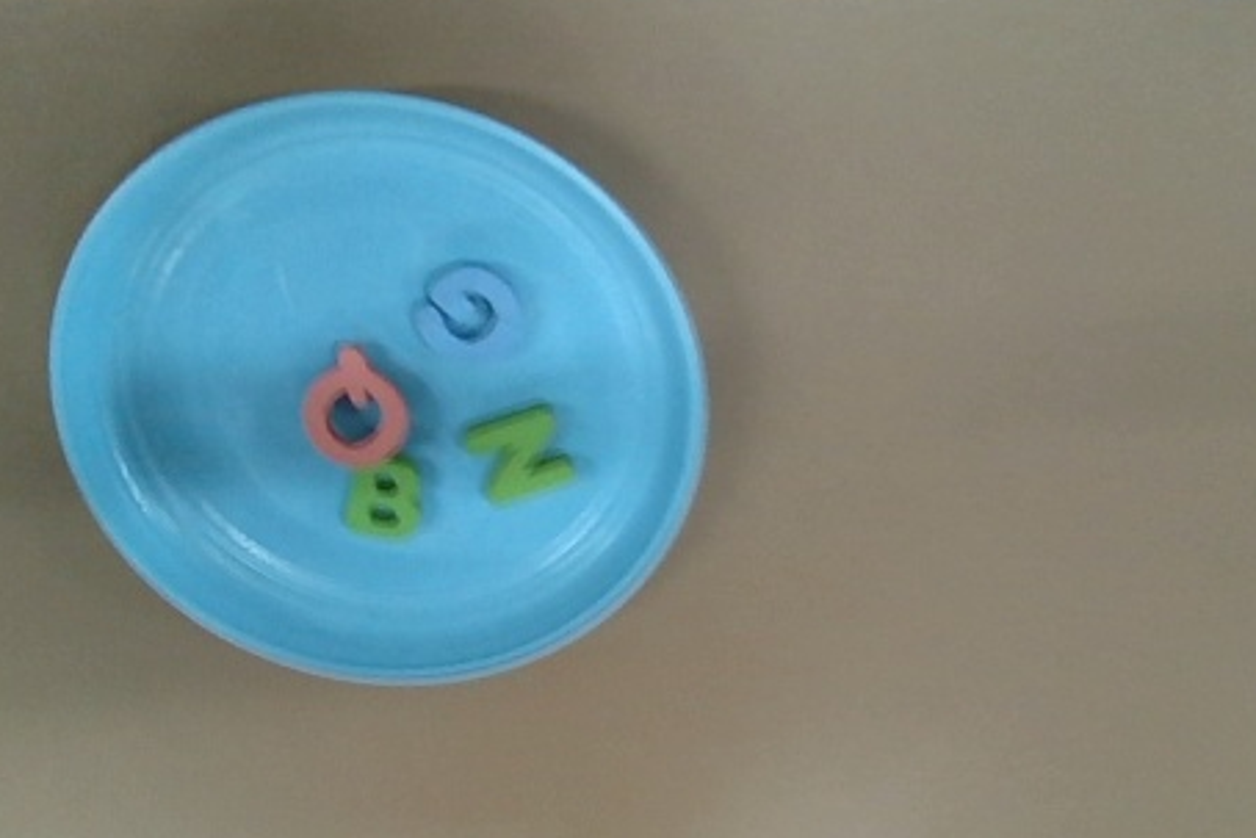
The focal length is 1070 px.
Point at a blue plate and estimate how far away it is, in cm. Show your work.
Pixel: (322, 241)
Opposite edges: (53, 388), (704, 388)
Apparent size = 704 - 53 = 651 px
Real size ≈ 19.5 cm
Depth = focal length · real size / apparent size = 1070 · 19.5 / 651 = 32.1 cm
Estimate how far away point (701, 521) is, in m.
0.39
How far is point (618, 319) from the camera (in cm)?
33.9
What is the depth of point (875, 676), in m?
0.42
